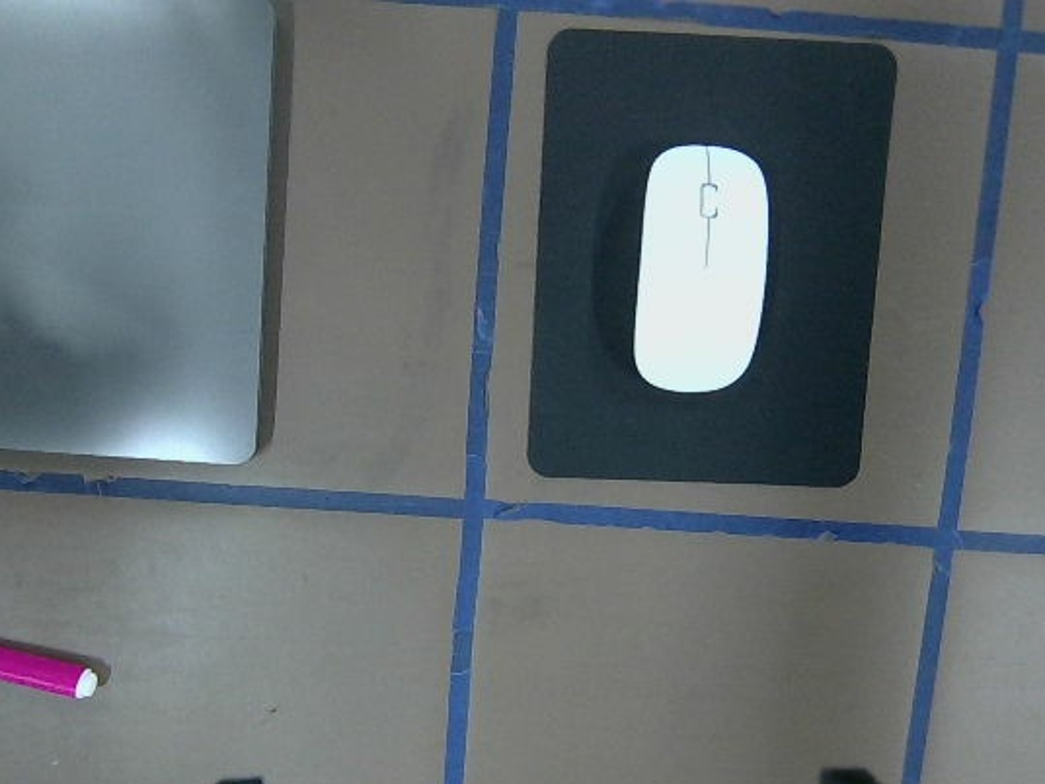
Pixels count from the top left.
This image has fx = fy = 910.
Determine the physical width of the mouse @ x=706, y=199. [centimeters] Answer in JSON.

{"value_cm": 5.8}

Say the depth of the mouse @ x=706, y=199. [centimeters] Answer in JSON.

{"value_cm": 40.8}

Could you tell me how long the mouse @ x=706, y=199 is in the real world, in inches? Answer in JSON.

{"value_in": 4.4}

